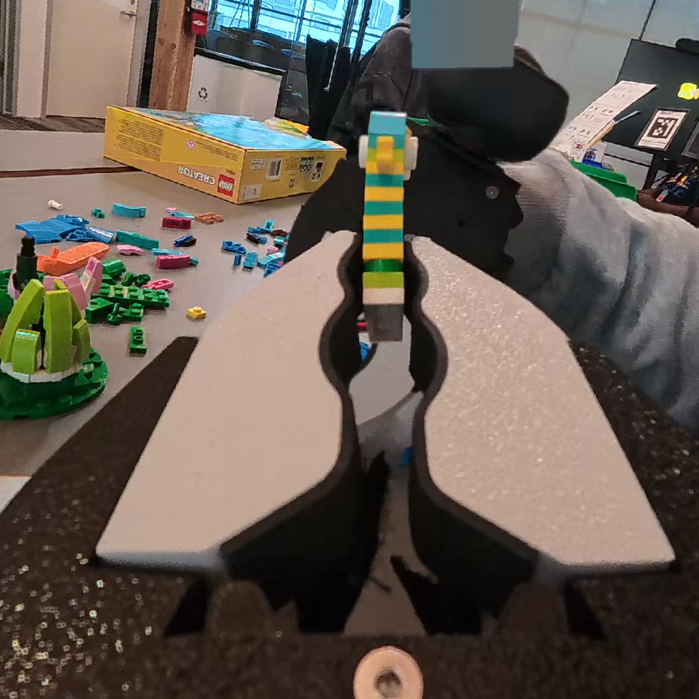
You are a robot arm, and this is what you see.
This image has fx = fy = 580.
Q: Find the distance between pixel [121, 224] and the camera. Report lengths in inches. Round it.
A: 19 in
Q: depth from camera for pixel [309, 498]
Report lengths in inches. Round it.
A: 3 in
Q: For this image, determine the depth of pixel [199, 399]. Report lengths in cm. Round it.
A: 9 cm
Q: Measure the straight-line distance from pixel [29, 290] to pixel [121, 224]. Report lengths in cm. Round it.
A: 27 cm
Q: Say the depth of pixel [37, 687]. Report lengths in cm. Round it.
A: 6 cm
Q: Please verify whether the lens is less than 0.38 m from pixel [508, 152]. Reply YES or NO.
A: YES
